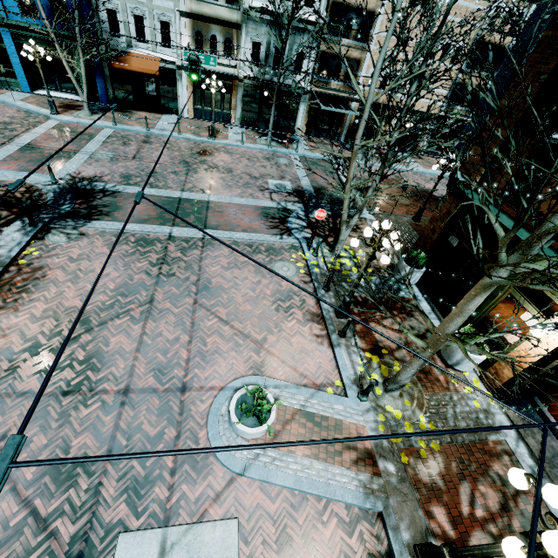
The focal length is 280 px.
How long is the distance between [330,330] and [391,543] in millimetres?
4928

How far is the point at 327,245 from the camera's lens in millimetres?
12375

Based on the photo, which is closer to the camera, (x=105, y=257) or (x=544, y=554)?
(x=544, y=554)

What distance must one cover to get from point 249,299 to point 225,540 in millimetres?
5961

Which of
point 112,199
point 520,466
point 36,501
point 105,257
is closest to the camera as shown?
point 36,501

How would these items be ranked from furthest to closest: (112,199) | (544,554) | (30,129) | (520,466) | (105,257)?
(30,129) → (112,199) → (105,257) → (520,466) → (544,554)

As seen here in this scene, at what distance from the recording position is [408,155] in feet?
29.4

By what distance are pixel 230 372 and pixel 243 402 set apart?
1248 millimetres

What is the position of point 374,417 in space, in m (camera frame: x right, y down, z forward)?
(2.42, 3.50, 7.07)

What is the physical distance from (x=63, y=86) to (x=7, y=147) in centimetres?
1056

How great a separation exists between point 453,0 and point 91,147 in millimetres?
17185

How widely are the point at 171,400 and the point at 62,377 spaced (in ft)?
8.55

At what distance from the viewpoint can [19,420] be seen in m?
5.82

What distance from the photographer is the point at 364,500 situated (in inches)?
225

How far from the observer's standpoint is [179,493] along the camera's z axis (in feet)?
17.8

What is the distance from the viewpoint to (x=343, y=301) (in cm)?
899

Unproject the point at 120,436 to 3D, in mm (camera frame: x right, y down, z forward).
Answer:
(-3363, 3345, 5930)

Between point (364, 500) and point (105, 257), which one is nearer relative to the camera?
point (364, 500)

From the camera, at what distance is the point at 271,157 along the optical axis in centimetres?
1948

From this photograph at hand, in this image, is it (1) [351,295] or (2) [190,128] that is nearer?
(1) [351,295]

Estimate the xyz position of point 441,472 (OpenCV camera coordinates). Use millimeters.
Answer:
(3738, 4460, 6414)

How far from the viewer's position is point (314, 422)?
6738 mm

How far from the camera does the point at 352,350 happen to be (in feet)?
27.8
